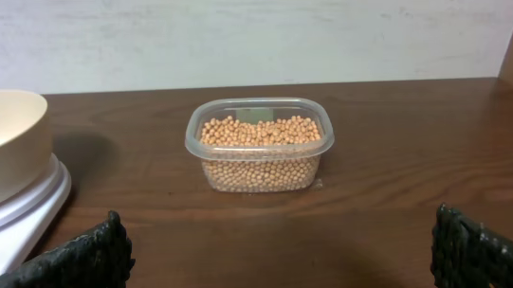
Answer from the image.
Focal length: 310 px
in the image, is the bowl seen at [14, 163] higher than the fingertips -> yes
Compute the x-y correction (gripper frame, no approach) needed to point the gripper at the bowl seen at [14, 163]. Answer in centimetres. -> left 22.9 cm; down 6.4 cm
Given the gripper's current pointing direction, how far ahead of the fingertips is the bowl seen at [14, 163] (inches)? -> 6.3 in
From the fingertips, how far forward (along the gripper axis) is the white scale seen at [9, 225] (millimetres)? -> 146 mm
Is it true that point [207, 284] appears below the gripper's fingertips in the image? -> yes
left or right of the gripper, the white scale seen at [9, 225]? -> left
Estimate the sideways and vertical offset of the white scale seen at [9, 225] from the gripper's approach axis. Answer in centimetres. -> left 24.4 cm; down 12.1 cm
